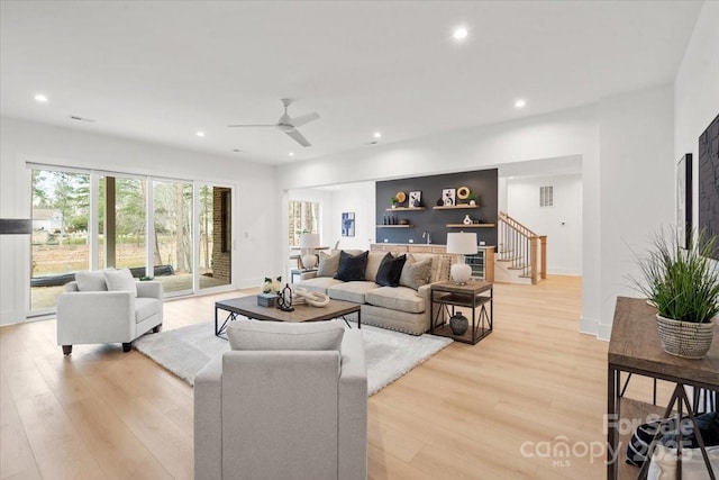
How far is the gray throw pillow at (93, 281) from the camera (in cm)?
372.8
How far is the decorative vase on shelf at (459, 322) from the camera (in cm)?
395.9
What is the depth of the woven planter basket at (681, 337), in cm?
126.3
